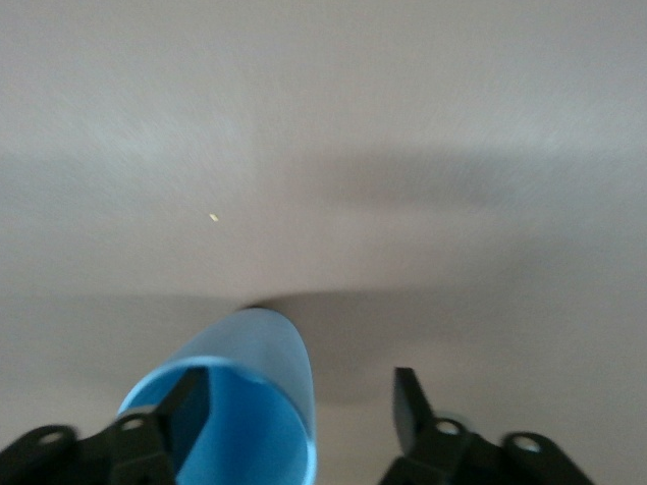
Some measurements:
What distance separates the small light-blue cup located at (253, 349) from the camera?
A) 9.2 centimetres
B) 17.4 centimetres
B)
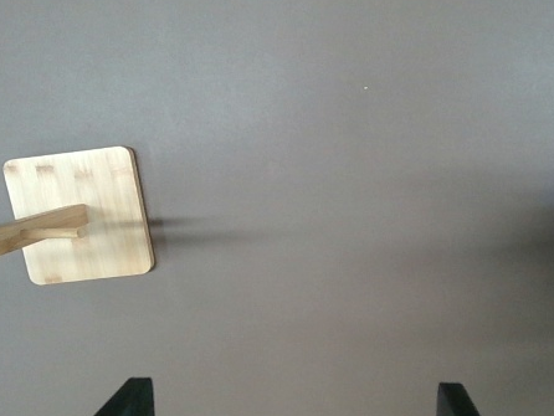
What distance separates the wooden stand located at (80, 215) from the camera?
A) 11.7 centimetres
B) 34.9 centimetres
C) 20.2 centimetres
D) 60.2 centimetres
D)
